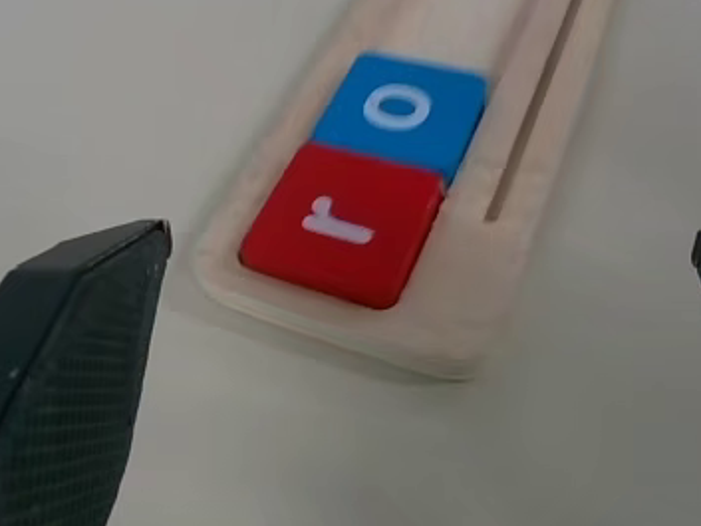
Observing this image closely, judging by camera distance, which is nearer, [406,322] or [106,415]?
[106,415]

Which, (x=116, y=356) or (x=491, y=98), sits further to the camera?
(x=491, y=98)

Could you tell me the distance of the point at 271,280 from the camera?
0.161 m

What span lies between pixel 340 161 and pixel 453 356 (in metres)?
0.049

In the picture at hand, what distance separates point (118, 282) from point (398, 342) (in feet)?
0.253

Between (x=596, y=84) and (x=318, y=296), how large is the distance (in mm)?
88

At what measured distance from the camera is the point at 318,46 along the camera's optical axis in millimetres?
203

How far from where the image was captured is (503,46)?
19.6 cm

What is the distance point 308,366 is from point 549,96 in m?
0.086

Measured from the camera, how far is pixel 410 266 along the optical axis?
157 millimetres

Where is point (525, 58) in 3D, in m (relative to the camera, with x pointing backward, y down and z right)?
(-0.191, -0.051, 0.044)

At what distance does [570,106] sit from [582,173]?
2.0cm

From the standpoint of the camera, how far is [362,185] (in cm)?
16.7

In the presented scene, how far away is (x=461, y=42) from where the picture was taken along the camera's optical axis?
0.198 metres

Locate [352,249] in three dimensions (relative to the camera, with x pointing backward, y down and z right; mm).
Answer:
(-159, -3, 1)

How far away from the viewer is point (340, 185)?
0.167 metres

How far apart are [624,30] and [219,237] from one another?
11.7 cm

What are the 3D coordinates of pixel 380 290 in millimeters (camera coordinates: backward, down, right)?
(-153, 5, 6)

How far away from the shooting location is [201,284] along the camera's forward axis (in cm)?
16.5

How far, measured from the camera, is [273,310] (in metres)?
0.159
